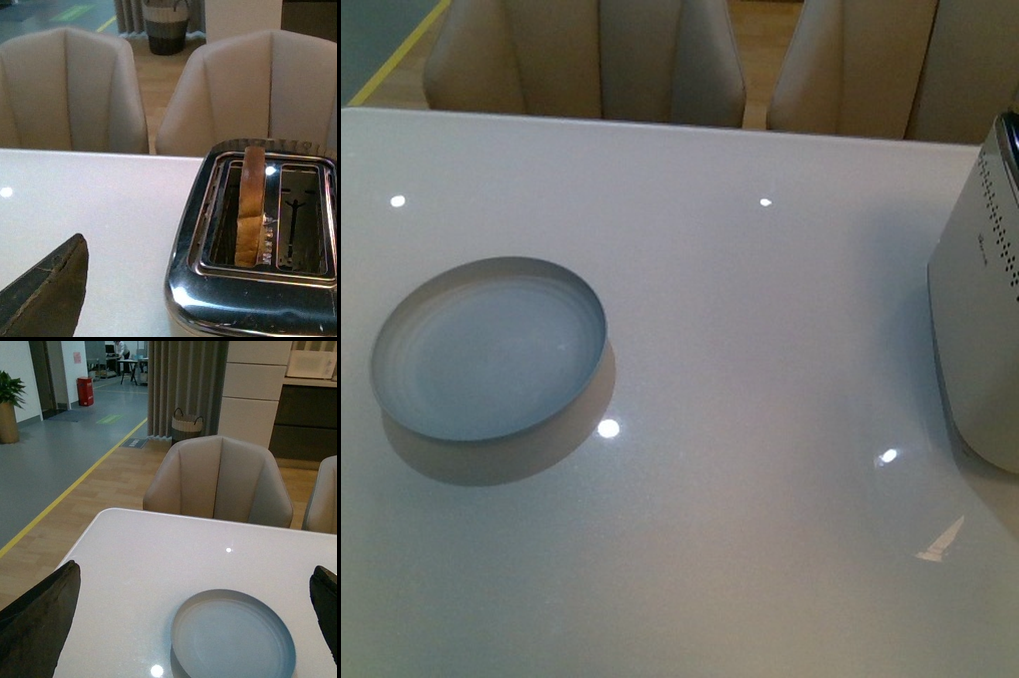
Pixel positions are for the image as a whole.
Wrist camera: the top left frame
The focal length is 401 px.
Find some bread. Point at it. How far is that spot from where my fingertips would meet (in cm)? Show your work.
Where the fingertips would meet: at (250, 250), depth ≈ 10.0 cm
Bread: at (249, 204), depth ≈ 31.5 cm
Ahead = object depth - fingertip depth = 31.5 - 10.0 = 21.5 cm
Right of the fingertips ≈ 1.6 cm
Down from the fingertips ≈ 1.2 cm
Distance = √(ahead² + right² + down²) = √(21.5² + 1.6² + 1.2²) = 21.6 cm
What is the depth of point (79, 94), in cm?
96.9
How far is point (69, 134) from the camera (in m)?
1.010
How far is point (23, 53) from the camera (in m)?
0.953
